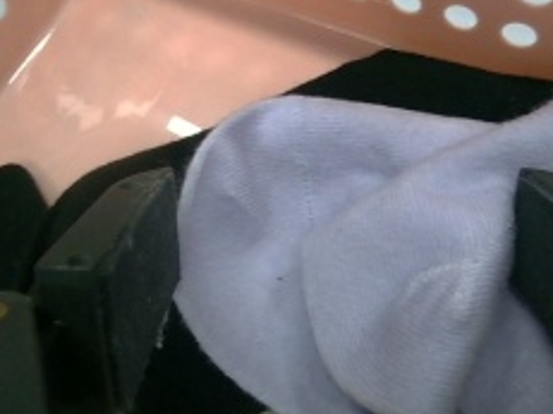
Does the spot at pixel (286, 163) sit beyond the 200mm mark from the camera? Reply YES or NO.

NO

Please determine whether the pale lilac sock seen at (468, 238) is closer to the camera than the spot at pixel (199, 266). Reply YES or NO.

YES

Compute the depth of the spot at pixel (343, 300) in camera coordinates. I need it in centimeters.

Somewhere near 10.0cm.

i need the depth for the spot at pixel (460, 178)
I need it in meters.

Looks like 0.096m.

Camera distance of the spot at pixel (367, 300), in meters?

0.097m.

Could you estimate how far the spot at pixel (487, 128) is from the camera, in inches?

Close to 4.0in.

